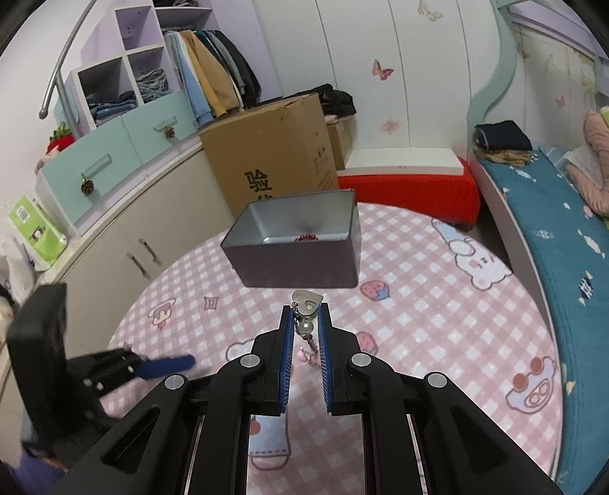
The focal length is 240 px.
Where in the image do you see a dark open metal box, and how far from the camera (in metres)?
(296, 261), 0.249 metres

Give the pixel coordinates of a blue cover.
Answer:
(563, 237)

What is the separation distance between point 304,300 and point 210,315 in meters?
0.197

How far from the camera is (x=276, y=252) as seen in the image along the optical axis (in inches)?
9.68

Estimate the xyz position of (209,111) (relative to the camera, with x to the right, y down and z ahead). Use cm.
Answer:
(-44.3, -64.1, 95.5)

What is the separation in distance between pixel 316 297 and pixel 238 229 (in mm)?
197

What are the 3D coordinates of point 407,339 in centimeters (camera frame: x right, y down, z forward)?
(9.4, 8.3, 19.7)

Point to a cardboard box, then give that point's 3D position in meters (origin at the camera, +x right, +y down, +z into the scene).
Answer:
(268,151), at (-0.132, -0.359, 0.861)

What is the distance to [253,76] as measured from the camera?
117.1 cm

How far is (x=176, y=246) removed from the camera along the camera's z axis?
874mm

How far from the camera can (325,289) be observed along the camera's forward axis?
26.8 cm

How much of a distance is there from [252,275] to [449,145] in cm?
150.7

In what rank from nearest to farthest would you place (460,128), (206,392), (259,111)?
(206,392) → (259,111) → (460,128)

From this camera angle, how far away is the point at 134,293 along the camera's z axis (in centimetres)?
68.7

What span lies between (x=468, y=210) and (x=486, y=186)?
19.6cm

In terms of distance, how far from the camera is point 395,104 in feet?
3.906

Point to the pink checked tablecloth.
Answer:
(425, 328)

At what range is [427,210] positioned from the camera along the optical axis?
1201mm

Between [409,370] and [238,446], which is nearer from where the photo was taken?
[238,446]

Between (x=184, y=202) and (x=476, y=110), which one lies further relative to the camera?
(x=476, y=110)

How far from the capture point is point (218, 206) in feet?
3.561

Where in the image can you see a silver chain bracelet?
[306,300]
